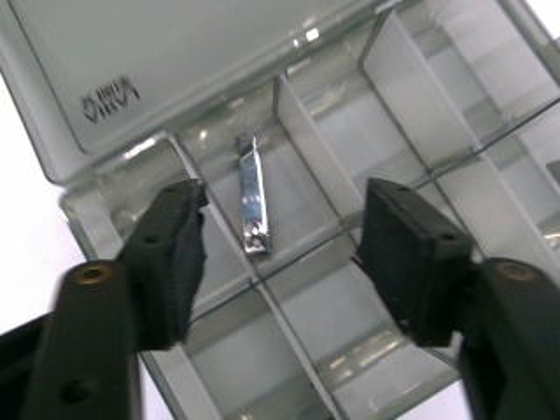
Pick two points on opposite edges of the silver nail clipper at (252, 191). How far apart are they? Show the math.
Real size ≈ 5.4 cm
Edges: (249, 139), (257, 252)
Size in the image = sqrt((257 - 249)^2 + (252 - 139)^2) = 113 px
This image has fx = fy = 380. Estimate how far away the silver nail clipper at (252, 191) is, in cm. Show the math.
Depth = focal length * real size / size in the image = 380 * 5.4 / 113 = 18.2 cm
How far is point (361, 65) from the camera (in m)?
0.182
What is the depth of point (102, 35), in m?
0.176
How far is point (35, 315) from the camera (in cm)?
17.5
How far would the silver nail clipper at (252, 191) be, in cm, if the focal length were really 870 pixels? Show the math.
Depth = focal length * real size / size in the image = 870 * 5.4 / 113 = 41.6 cm
